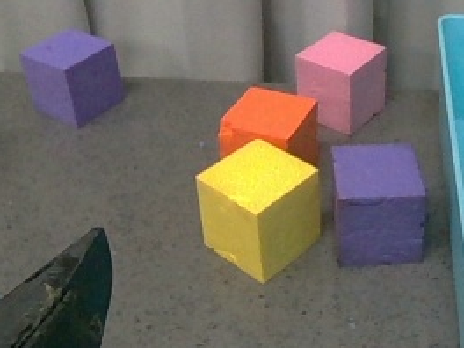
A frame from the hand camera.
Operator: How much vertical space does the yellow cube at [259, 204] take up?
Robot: It stands 6.3 cm high.
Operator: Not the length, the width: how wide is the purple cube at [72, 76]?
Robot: I'd put it at 8.7 cm.
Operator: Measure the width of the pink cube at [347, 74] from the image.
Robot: Best guess: 7.9 cm.
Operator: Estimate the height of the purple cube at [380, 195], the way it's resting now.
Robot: It's 5.8 cm tall.
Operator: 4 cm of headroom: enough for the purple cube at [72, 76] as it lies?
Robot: Nope
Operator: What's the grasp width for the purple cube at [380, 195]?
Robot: About 6.0 cm, judging by the image.
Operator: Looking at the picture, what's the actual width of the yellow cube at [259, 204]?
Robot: 9.6 cm, roughly.
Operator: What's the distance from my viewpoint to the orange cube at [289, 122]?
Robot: That's 52.9 cm.
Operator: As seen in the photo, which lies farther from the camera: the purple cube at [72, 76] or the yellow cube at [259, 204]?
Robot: That would be the purple cube.
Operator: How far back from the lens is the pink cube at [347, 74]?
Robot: 60.3 cm, roughly.
